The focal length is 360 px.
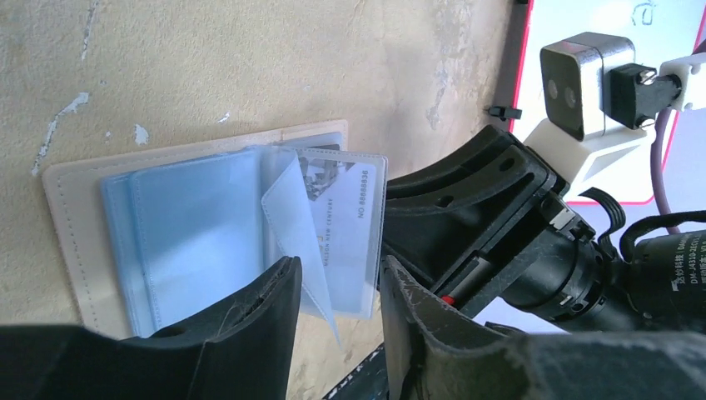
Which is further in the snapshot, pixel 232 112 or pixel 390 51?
pixel 390 51

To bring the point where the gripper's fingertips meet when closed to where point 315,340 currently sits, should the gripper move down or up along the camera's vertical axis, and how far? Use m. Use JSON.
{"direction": "down", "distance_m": 0.081}

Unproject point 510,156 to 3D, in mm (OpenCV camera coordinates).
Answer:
(74, -23, 174)

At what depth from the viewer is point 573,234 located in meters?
0.19

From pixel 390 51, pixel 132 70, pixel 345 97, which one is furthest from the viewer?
pixel 390 51

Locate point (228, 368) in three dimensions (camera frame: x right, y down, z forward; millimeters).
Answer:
(-22, 29, 61)

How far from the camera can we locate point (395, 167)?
1.014 ft

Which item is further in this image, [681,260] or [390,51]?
[390,51]

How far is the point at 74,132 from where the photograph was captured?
11.5cm

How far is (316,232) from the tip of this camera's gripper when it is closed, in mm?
38

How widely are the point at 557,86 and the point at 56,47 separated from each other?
0.648 feet

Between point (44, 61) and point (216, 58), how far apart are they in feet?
0.19

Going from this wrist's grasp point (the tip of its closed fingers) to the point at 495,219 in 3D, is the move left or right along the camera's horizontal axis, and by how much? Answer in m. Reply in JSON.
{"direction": "right", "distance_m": 0.073}

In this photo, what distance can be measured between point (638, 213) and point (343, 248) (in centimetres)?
56.3

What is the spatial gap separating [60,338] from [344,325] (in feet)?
0.96

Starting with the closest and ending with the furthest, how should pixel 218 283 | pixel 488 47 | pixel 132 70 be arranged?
pixel 132 70 < pixel 218 283 < pixel 488 47

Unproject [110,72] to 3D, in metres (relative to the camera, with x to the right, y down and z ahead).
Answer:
(-0.083, -0.044, 0.119)

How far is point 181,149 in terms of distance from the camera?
146 millimetres

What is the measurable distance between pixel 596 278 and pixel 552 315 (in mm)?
31

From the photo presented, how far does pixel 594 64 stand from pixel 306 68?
0.14 metres

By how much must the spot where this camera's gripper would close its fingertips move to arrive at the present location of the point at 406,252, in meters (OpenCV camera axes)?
(0.034, 0.001, 0.044)

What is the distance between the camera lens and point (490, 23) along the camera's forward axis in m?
0.41

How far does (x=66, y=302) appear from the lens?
126 mm

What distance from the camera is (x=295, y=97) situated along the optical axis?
0.626ft

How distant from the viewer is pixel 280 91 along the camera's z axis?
18.2 cm

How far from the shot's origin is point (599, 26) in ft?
1.54

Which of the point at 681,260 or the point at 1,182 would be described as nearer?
the point at 1,182
